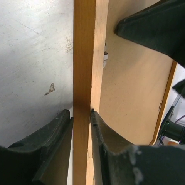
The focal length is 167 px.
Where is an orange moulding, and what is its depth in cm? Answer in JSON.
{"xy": [83, 58], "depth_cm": 12.9}
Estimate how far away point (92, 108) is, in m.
0.146
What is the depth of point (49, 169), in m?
0.066
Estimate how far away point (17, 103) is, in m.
0.109
